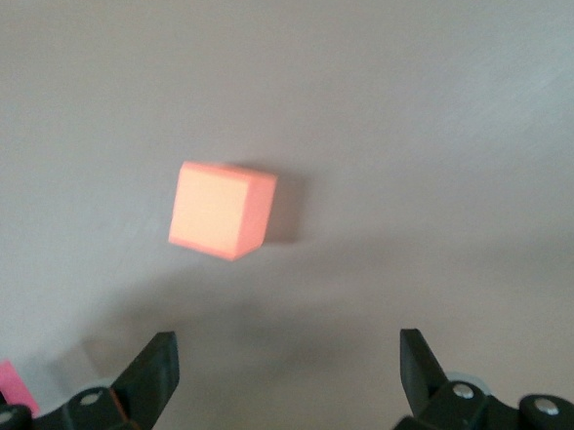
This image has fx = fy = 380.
Robot: what's my move to the light pink block seen at [18, 396] in my own frame, on all axes? Reply in plain English. Answer: It needs 12.4 inches to the left, 7.4 inches down and 9.2 inches forward.
To aim the TCP right at the orange cube seen at [222, 206], is that up or down in the image? Reply in plain English. Answer: Up, as the camera sees it.
How much more forward travel do the fingers need to be level with the orange cube seen at [222, 206]? Reply in plain English. Answer: About 4.9 inches, forward only.
Sideways adjustment for the orange cube seen at [222, 206]? Reply in plain English. Answer: 2.2 inches to the left, approximately.
